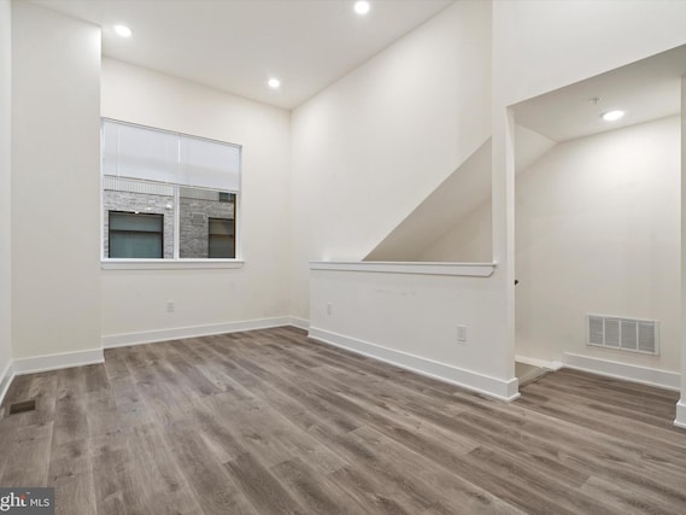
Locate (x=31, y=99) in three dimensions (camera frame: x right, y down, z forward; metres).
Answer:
(-2.90, -1.48, 3.48)

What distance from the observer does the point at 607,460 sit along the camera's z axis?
1.81 metres

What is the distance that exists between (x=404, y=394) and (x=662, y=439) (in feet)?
5.12

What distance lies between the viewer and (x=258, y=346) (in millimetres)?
4325

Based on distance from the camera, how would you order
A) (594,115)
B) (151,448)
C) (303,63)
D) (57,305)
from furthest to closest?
(303,63) > (57,305) > (594,115) > (151,448)

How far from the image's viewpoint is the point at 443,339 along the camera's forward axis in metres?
3.11

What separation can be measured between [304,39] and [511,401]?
13.3ft

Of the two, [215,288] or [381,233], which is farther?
[215,288]

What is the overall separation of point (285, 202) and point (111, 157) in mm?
2313

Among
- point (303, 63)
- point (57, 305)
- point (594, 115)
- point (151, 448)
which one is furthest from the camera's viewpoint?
point (303, 63)

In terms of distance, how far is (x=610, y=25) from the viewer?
2.12 m

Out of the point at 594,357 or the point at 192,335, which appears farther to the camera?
the point at 192,335

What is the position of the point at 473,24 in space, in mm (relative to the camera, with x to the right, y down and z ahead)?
(1149, -2047, 3123)

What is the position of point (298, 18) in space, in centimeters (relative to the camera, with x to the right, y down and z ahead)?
(-44, -238, 361)

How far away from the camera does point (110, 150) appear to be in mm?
4427

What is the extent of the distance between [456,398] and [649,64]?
2.47m

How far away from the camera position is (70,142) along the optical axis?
3639 millimetres

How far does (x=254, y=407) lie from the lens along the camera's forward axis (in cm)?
256

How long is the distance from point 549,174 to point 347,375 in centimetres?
285

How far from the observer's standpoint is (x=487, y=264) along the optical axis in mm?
2771

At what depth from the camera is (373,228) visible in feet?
13.8

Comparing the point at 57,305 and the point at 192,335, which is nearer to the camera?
the point at 57,305

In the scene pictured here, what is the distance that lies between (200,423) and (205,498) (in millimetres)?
789
